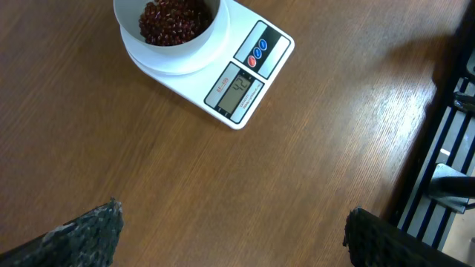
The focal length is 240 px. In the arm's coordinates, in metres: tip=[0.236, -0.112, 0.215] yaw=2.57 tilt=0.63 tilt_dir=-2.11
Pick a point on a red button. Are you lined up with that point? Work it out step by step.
Red button: pixel (251, 59)
Going straight down, the gripper lands at: (240, 189)
Offset right in the image ≈ 0.013 m
Offset up in the image ≈ 0.174 m
Image right, in the arm's axes = (cos(yaw), sin(yaw)) = (cos(2.57), sin(2.57)) = (-0.841, 0.541)
Image up, in the arm's axes = (-sin(yaw), cos(yaw)) = (-0.541, -0.841)
Move = offset right * image right + offset up * image up = 0.013 * (-0.841, 0.541) + 0.174 * (-0.541, -0.841) = (-0.105, -0.139) m
Goal = tip + move = (0.236, -0.112) + (-0.105, -0.139) = (0.131, -0.251) m
Distance to move = sqrt((-0.105)^2 + (-0.139)^2) = 0.174 m
Lined up (within 0.02 m)? 0.174 >= 0.02, so no
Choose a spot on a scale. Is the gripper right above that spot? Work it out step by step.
Scale: pixel (221, 75)
Going straight down, the gripper lands at: (240, 189)
Offset right in the image ≈ -0.026 m
Offset up in the image ≈ 0.149 m
Image right, in the arm's axes = (cos(yaw), sin(yaw)) = (cos(2.57), sin(2.57)) = (-0.841, 0.541)
Image up, in the arm's axes = (-sin(yaw), cos(yaw)) = (-0.541, -0.841)
Move = offset right * image right + offset up * image up = -0.026 * (-0.841, 0.541) + 0.149 * (-0.541, -0.841) = (-0.059, -0.139) m
Goal = tip + move = (0.236, -0.112) + (-0.059, -0.139) = (0.177, -0.251) m
Distance to move = sqrt((-0.059)^2 + (-0.139)^2) = 0.151 m
Lined up (within 0.02 m)? 0.151 >= 0.02, so no
